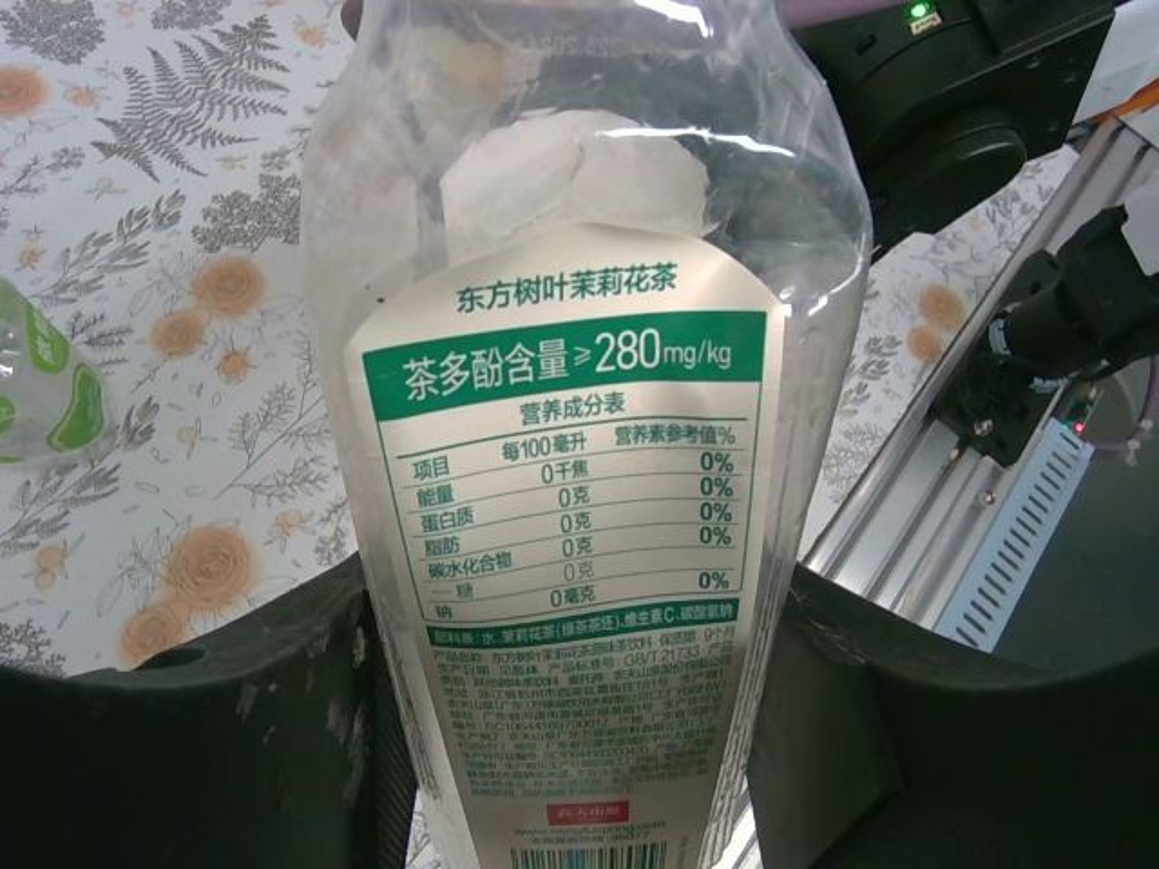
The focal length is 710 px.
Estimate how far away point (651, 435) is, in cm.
7.4
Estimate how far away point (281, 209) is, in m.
0.458
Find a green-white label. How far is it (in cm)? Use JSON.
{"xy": [565, 399], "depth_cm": 7.1}
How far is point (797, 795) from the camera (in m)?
0.092
